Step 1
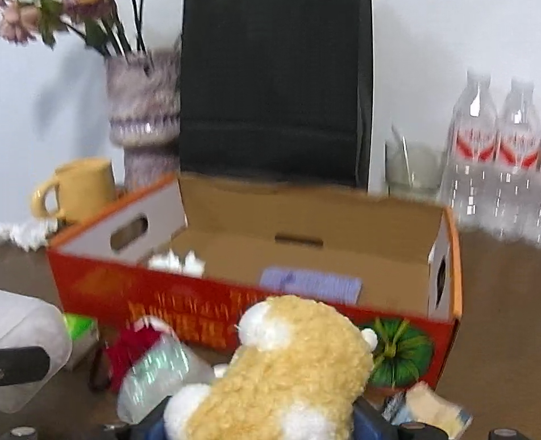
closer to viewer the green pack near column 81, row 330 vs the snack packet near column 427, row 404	the snack packet
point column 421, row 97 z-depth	56 cm
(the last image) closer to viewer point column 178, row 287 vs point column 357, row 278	point column 178, row 287
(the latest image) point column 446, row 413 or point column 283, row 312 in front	point column 283, row 312
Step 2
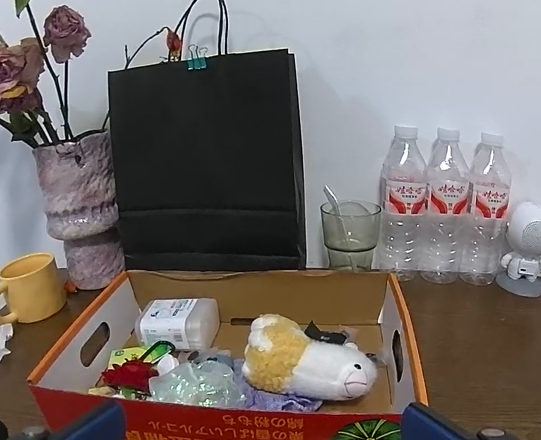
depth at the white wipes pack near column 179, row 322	44 cm
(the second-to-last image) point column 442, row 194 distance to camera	55 cm
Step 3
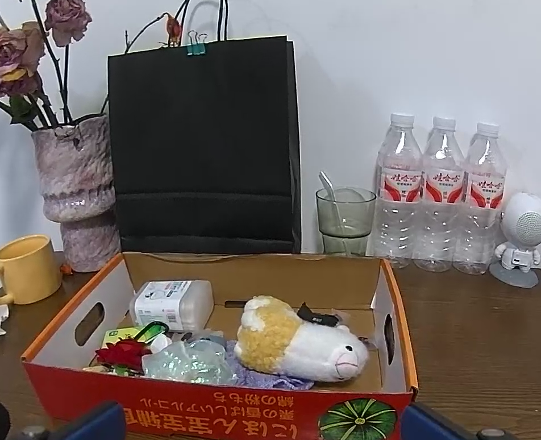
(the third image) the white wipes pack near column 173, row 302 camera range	45 cm
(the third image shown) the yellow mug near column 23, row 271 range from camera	53 cm
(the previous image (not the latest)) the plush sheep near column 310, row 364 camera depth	34 cm
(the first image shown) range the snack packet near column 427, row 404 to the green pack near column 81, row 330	26 cm
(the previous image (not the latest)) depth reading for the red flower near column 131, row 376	35 cm
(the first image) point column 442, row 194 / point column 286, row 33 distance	29 cm
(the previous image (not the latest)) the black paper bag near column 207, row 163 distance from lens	54 cm
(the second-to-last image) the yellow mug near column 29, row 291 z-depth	53 cm
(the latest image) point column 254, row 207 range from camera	55 cm
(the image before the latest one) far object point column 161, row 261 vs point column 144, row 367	point column 161, row 261
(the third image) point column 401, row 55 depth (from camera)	56 cm
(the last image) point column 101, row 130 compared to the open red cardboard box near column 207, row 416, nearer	the open red cardboard box near column 207, row 416
